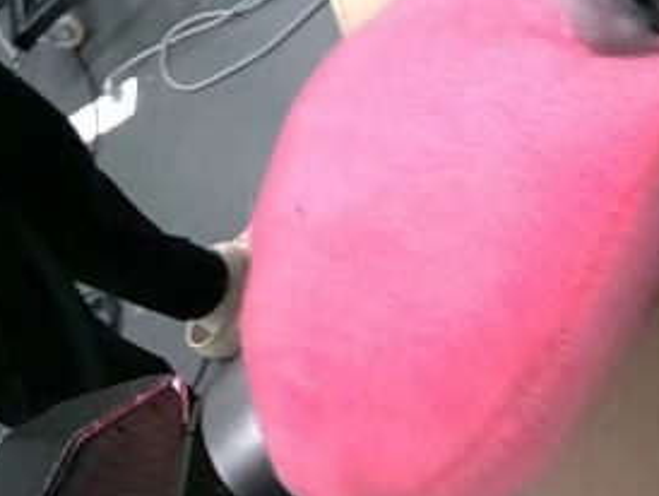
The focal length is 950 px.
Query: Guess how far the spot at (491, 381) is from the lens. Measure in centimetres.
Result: I'd estimate 13.6 cm.
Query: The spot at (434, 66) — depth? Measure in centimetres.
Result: Roughly 15.4 cm from the viewpoint.
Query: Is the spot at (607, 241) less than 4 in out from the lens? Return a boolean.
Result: false
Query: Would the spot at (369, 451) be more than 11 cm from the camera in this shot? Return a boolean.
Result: true
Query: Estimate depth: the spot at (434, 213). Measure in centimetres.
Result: Estimated at 14.2 cm.
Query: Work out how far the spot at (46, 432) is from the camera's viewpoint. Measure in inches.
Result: It's roughly 3.3 in from the lens.
